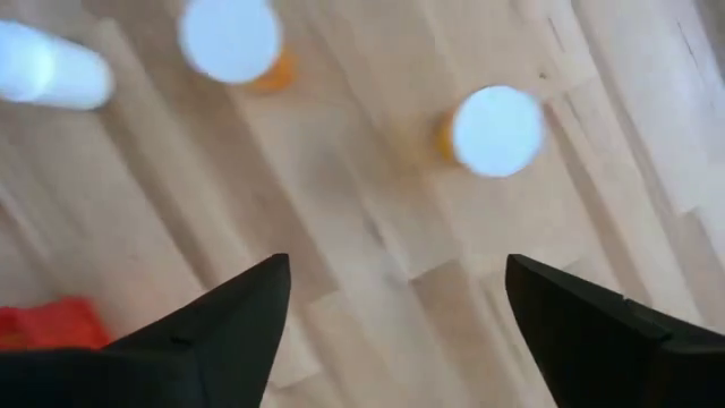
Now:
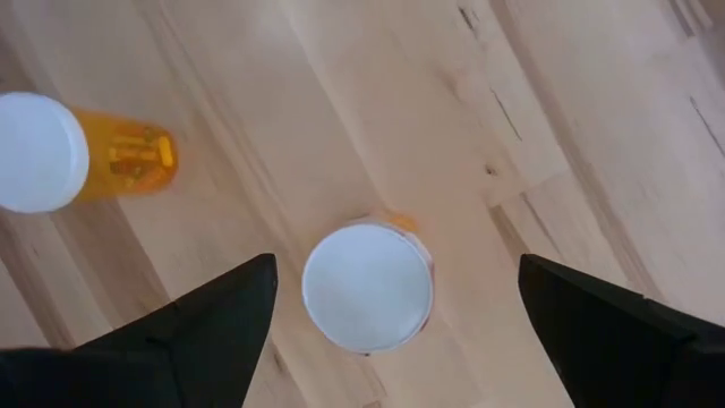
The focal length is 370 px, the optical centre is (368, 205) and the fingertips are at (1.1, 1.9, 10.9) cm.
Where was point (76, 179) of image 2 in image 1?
[269, 59]
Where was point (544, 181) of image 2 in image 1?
[581, 84]
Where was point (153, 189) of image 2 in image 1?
[271, 91]
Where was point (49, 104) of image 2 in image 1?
out of view
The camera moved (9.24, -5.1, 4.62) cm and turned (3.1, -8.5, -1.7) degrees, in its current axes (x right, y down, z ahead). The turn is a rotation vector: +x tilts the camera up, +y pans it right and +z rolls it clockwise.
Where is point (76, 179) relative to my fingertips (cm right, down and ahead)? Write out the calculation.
In image 1: (269, 59)
Lens distortion: small
With the camera's turn undone = (269, 59) rotated by (-3.1, 8.5, 1.7) degrees = (331, 83)
Parallax in x = 331 - 76 = 255 px
Pixels from centre = 331 - 368 = -37 px
Depth = (focal length * move right - pixels from centre * move ahead) / parallax = (370 * 9.24 - (-37) * 4.62) / 255 = (3418.8 - (-170.94)) / 255 = 3589.74 / 255 = 14.1 cm
Right of the camera ~ -11.3 cm
Down from the camera ~ -1.0 cm
From the fingertips = (right, down, depth) - fingertips = (-11.3, -1.0, 14.1) - (1.1, 1.9, 10.9) = (-12.4, -2.9, 3.2) cm
Between the fingers? no
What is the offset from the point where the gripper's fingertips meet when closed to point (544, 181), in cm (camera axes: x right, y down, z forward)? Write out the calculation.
In image 1: (581, 84)
Lens distortion: small
With the camera's turn undone = (581, 84) rotated by (-3.1, 8.5, 1.7) degrees = (661, 102)
Parallax in x = 661 - 544 = 117 px
Pixels from centre = 661 - 368 = 293 px
Depth = (focal length * move right - pixels from centre * move ahead) / parallax = (370 * 9.24 - 293 * 4.62) / 117 = (3418.8 - 1353.66) / 117 = 2065.14 / 117 = 17.7 cm
Right of the camera = (x - centre x) * depth / focal length = (544 - 368) * 17.7 / 370 = 8.4 cm
Down from the camera = (y - centre y) * depth / focal length = (181 - 205) * 17.7 / 370 = -1.1 cm
From the fingertips = (right, down, depth) - fingertips = (8.4, -1.1, 17.7) - (1.1, 1.9, 10.9) = (7.3, -3.0, 6.8) cm
Between the fingers? no
